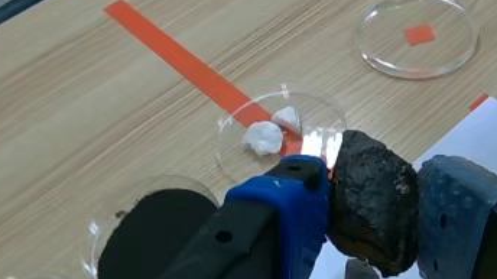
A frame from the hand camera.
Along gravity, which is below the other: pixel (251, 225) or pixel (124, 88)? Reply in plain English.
Pixel (124, 88) is lower.
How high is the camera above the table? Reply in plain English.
It's 297mm up.
